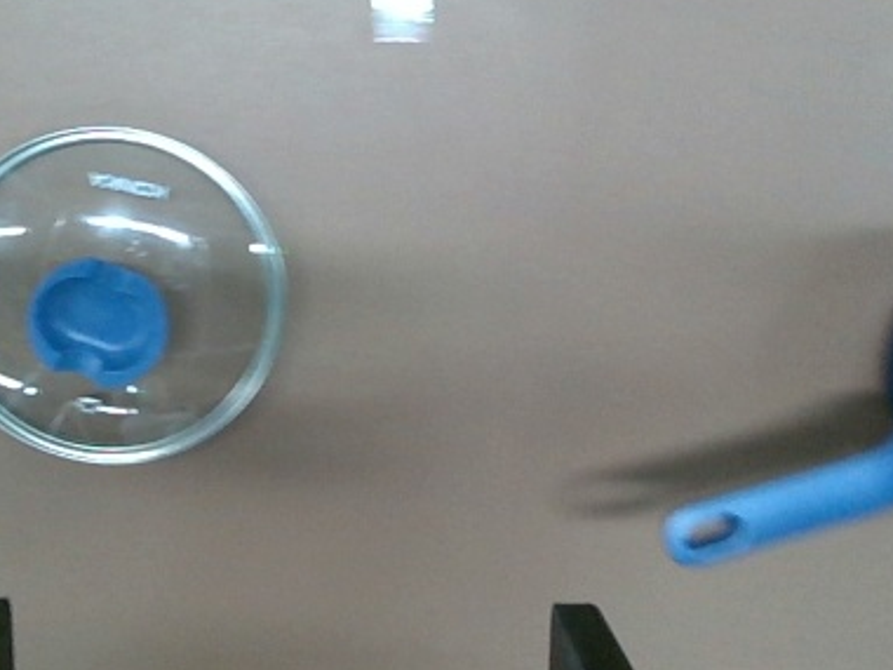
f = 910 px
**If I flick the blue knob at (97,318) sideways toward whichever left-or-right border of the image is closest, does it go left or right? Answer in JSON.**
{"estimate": "left"}

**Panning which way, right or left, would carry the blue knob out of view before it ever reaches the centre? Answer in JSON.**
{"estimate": "right"}

